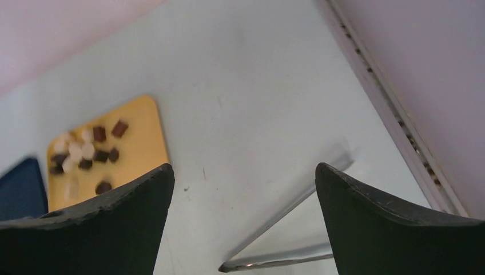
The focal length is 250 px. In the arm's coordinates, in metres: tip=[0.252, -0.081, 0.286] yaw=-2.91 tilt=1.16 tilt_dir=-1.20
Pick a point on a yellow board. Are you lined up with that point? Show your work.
Yellow board: pixel (140, 145)
Going straight down, the gripper lands at: (295, 188)
Offset right in the image ~ -0.316 m
Offset up in the image ~ 0.094 m
Image right, in the arm's axes = (cos(yaw), sin(yaw)) = (cos(-2.91), sin(-2.91)) = (-0.973, -0.230)
Image up, in the arm's axes = (-sin(yaw), cos(yaw)) = (0.230, -0.973)
Move = offset right * image right + offset up * image up = -0.316 * (-0.973, -0.230) + 0.094 * (0.230, -0.973) = (0.329, -0.019) m
New position = tip + move = (0.252, -0.081) + (0.329, -0.019) = (0.581, -0.100) m
Distance to move = sqrt(0.329**2 + (-0.019)**2) = 0.330 m
Lined up (within 0.02 m)? 0.330 >= 0.02, so no
